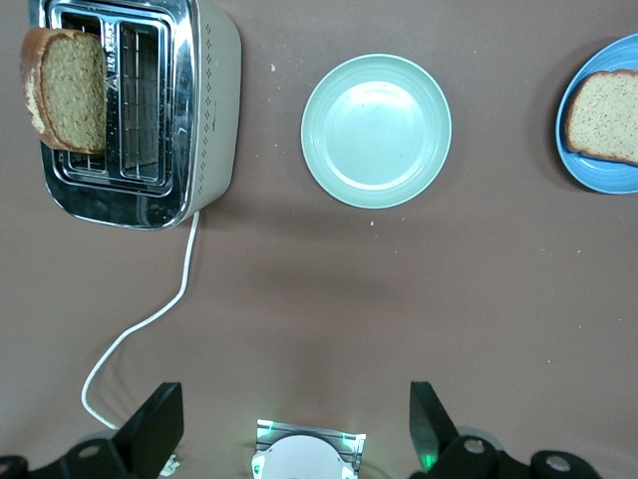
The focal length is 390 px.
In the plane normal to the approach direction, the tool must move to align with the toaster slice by 21.4 cm left and 18.3 cm up.
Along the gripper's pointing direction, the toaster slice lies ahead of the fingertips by 19.0 cm.
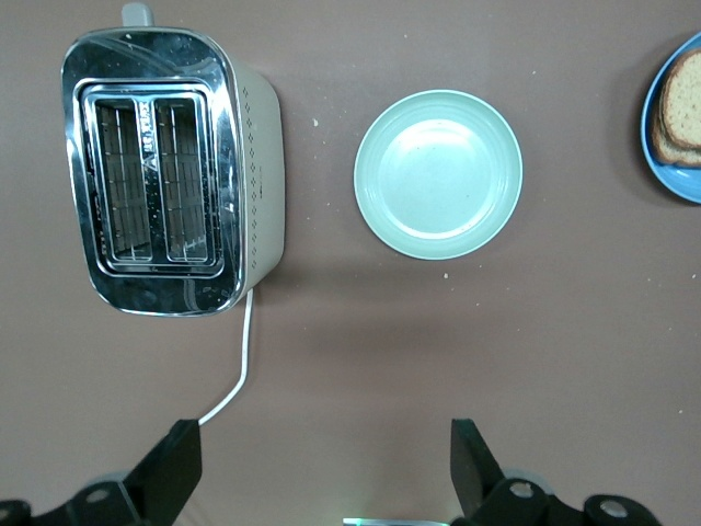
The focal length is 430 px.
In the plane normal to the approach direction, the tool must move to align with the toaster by 15.7 cm left and 11.5 cm up.
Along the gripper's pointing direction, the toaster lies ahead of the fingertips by 22.0 cm.
